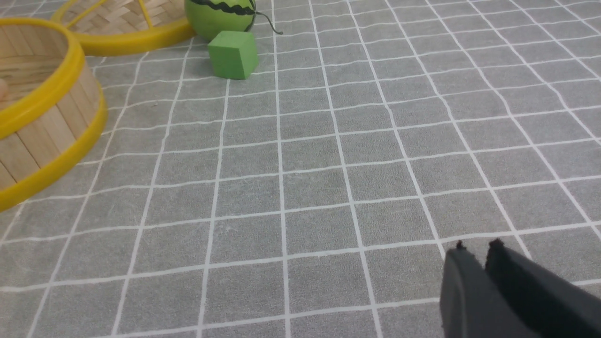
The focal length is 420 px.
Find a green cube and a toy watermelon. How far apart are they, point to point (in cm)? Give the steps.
Green cube: pixel (233, 54), depth ≈ 41.6 cm
Toy watermelon: pixel (220, 15), depth ≈ 45.5 cm
Gap in the image plane ≈ 5.6 cm
Depth gap = 45.5 - 41.6 = 3.9 cm
Distance = sqrt(gap in the image plane^2 + depth gap^2) = sqrt(5.6^2 + 3.9^2) = 6.8 cm
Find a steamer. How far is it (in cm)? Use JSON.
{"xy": [52, 118], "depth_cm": 32.5}
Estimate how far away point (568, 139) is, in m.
0.335
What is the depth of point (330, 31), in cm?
50.5
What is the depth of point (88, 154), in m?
0.361
